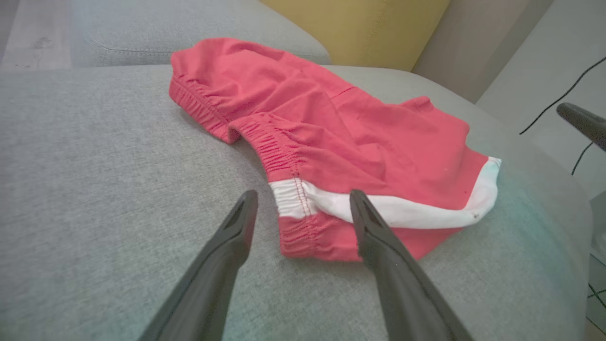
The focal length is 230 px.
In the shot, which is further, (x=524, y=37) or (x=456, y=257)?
(x=524, y=37)

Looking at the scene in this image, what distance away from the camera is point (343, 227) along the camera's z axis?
0.420ft

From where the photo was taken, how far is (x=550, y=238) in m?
0.23

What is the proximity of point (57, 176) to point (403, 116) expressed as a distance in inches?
11.49

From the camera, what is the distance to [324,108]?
0.18 m

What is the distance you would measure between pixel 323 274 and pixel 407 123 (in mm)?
202

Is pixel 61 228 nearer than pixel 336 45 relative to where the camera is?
Yes

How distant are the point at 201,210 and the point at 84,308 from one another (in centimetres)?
6.5

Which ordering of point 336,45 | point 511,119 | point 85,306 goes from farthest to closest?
point 511,119, point 336,45, point 85,306

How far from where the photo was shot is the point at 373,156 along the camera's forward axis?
17.6cm

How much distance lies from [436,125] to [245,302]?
0.889ft

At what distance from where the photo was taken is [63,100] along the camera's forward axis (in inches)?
6.79

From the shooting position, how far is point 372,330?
0.12 m

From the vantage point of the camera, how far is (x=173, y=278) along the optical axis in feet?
0.35

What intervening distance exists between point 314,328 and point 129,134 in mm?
174

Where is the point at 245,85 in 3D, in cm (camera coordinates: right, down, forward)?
(-4.8, -7.9, 19.0)

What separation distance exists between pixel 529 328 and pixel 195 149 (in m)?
0.28

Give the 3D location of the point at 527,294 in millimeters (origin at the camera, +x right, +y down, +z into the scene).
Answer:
(181, 92, 177)

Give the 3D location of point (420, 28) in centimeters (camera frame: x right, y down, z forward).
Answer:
(34.2, -44.4, 65.5)

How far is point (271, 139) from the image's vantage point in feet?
0.46

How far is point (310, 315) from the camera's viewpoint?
11.6 cm

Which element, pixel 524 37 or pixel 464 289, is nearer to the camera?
pixel 464 289

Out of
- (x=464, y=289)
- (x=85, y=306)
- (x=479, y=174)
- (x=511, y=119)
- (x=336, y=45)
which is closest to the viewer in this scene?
(x=85, y=306)
